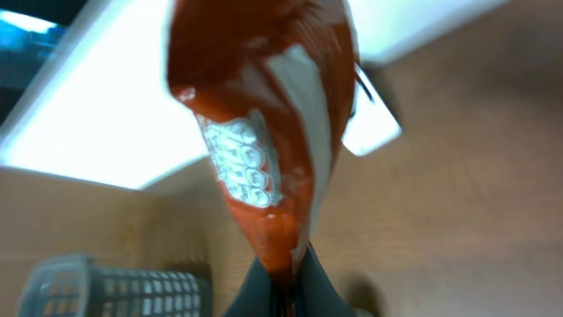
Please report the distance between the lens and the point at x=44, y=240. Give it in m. That's 0.740 meters.
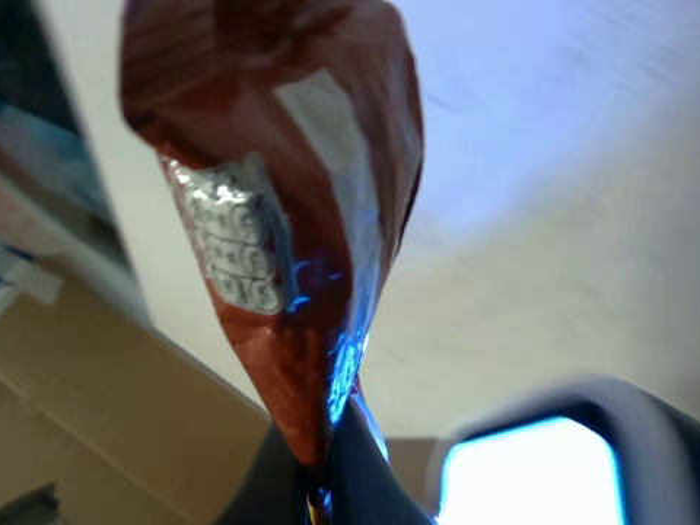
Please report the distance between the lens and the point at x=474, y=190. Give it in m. That's 0.177 meters.
